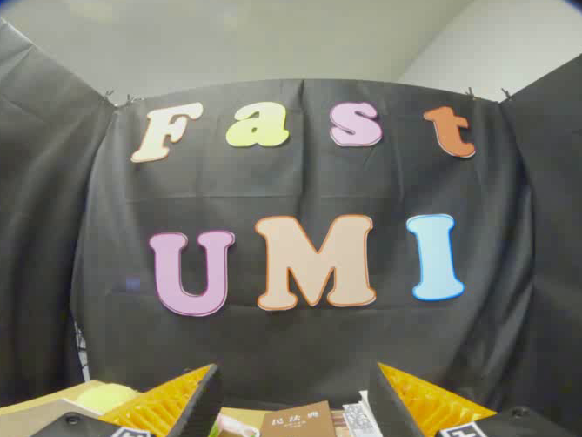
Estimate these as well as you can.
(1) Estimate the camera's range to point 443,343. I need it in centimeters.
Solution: 70.8 centimeters
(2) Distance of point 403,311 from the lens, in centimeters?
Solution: 77.9 centimeters
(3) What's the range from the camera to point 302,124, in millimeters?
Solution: 1025 millimeters
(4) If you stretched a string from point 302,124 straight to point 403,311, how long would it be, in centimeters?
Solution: 82.5 centimeters
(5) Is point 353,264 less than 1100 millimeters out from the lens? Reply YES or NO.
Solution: YES
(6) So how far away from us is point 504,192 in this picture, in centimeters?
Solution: 83.0 centimeters
